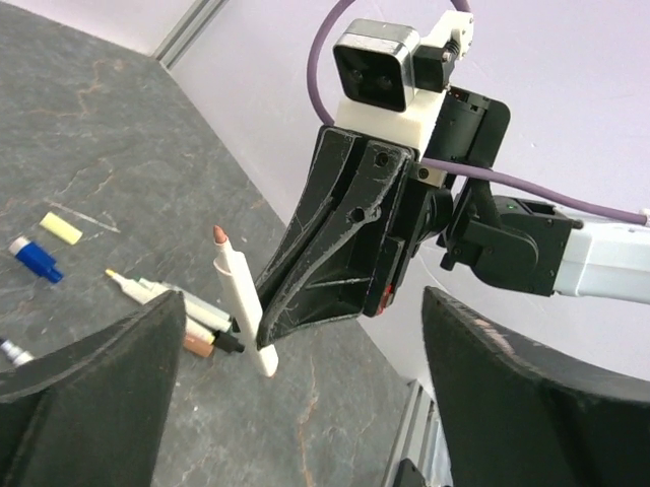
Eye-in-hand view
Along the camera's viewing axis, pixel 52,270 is 0.315 metres out.
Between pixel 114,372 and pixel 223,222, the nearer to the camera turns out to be pixel 114,372.
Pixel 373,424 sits 0.549 metres from the camera.
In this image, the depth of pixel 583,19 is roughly 0.592 metres.
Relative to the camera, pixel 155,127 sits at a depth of 0.590 metres.
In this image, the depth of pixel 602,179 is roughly 0.614 metres.
